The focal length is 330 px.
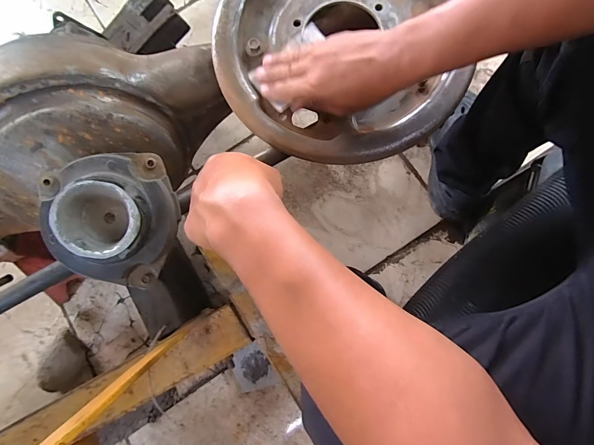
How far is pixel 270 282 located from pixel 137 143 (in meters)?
0.287

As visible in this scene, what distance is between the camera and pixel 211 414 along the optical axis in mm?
642

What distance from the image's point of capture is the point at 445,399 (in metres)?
0.156

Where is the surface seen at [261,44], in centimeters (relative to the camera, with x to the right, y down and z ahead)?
(-4.1, -20.7, 37.9)

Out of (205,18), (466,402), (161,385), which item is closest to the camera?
(466,402)

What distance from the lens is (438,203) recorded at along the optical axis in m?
0.654

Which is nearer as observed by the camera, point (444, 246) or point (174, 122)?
point (174, 122)

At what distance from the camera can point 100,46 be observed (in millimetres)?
373

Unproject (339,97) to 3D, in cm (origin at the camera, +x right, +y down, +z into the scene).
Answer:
(4.2, -12.3, 32.2)

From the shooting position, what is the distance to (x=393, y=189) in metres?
0.713

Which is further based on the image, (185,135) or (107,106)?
(185,135)

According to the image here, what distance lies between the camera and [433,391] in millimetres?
157

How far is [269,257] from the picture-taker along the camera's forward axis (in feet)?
0.626

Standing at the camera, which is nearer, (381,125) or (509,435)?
(509,435)

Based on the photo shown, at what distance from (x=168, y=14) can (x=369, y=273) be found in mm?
602

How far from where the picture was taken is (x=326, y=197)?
71.6 cm

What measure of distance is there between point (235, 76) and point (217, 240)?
0.786ft

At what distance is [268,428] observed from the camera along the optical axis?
2.073ft

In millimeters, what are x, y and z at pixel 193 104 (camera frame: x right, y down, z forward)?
(-132, -150, 416)

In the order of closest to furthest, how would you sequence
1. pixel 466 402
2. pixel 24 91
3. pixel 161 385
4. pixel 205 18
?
pixel 466 402 < pixel 24 91 < pixel 161 385 < pixel 205 18

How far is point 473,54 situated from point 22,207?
19.36 inches

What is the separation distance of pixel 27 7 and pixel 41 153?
794 mm

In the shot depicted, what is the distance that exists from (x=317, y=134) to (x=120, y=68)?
0.766 ft
